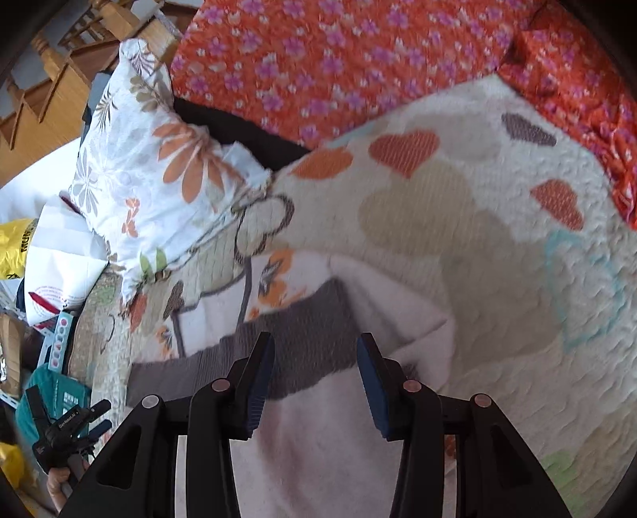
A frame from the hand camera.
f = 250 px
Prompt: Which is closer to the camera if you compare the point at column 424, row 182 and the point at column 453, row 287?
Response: The point at column 453, row 287.

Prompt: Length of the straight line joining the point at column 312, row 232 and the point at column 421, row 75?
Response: 12.9 inches.

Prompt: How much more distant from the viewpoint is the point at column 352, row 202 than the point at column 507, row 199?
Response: 3.4 inches.

